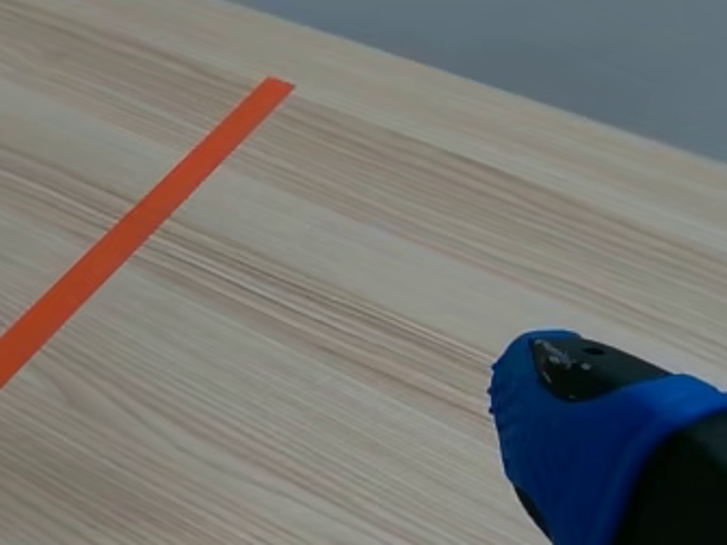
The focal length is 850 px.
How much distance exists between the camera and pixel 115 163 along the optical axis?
0.46 metres

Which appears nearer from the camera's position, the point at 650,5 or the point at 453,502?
the point at 453,502

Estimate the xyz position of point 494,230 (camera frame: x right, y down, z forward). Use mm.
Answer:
(67, -21, 457)

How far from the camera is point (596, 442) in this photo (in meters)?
0.10

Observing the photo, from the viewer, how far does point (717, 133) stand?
4.405 feet

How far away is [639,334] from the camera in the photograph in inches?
16.50

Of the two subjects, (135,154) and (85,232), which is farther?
(135,154)

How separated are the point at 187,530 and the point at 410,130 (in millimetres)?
276

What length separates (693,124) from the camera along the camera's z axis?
1316 millimetres

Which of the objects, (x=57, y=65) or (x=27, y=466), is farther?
(x=57, y=65)

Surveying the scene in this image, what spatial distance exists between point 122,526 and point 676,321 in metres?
0.28

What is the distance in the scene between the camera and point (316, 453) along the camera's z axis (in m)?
0.35

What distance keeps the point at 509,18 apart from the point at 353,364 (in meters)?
0.82

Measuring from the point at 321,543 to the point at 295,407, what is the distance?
64mm

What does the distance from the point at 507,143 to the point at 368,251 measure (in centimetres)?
12.3

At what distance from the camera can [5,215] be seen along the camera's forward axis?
427 mm

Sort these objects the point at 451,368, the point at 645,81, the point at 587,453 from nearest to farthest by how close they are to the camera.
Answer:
the point at 587,453 < the point at 451,368 < the point at 645,81

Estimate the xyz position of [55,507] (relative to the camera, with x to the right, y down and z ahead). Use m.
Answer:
(-0.123, 0.094, 0.321)

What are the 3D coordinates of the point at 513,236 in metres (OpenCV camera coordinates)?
(0.076, -0.018, 0.455)

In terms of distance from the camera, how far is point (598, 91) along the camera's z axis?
123.0 centimetres

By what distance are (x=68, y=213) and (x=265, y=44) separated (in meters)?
0.19

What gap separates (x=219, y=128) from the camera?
490mm

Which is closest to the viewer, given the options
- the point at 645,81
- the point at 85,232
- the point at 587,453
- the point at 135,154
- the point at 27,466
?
the point at 587,453
